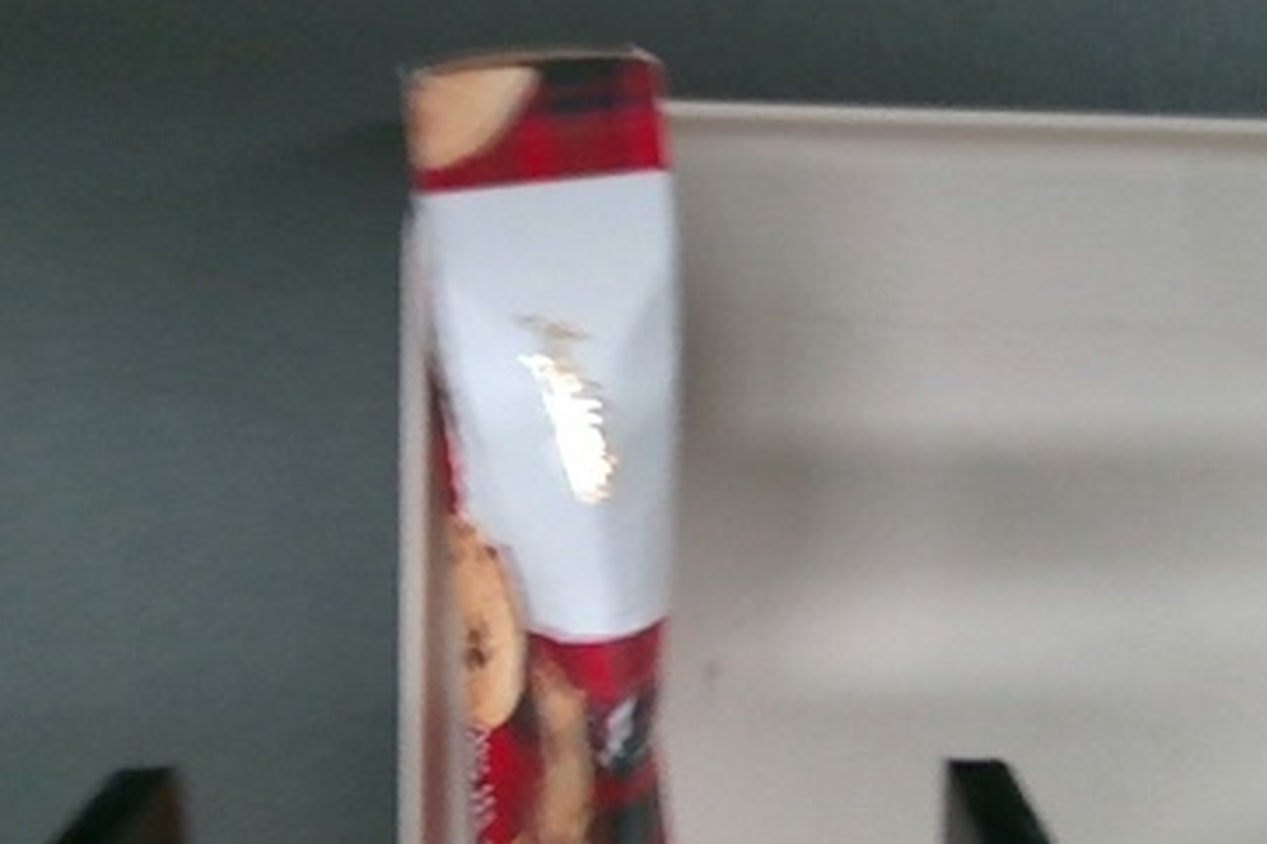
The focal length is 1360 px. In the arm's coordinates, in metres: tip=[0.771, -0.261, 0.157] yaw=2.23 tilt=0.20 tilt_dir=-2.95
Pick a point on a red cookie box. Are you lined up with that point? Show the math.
Red cookie box: pixel (554, 639)
Where the gripper would land: (547, 698)
Offset right in the picture ≈ 0.001 m
Offset up in the picture ≈ 0.009 m
Picture right, in the arm's axes = (cos(yaw), sin(yaw)) = (cos(2.23), sin(2.23)) = (-0.612, 0.790)
Picture up, in the arm's axes = (-sin(yaw), cos(yaw)) = (-0.790, -0.612)
Move = offset right × picture right + offset up × picture up = 0.001 × (-0.612, 0.790) + 0.009 × (-0.790, -0.612) = (-0.008, -0.005) m
Goal = tip + move = (0.771, -0.261) + (-0.008, -0.005) = (0.763, -0.266) m
Distance to move = √((-0.008)² + (-0.005)²) = 0.009 m
Lined up (within 0.02 m)? 0.009 < 0.02, so yes
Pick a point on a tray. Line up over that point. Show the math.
Tray: pixel (1100, 604)
Where the gripper would land: (547, 698)
Offset right in the picture ≈ 0.136 m
Offset up in the picture ≈ -0.009 m (as if seen from straight overhead; perspective puts the point's pixel above the landing spot)
Picture right, in the arm's axes = (cos(yaw), sin(yaw)) = (cos(2.23), sin(2.23)) = (-0.612, 0.790)
Picture up, in the arm's axes = (-sin(yaw), cos(yaw)) = (-0.790, -0.612)
Move = offset right × picture right + offset up × picture up = 0.136 × (-0.612, 0.790) + (-0.009) × (-0.790, -0.612) = (-0.076, 0.113) m
Goal = tip + move = (0.771, -0.261) + (-0.076, 0.113) = (0.695, -0.148) m
Distance to move = √((-0.076)² + 0.113²) = 0.136 m
Lined up already (within 0.02 m)? 0.136 ≥ 0.02, so no
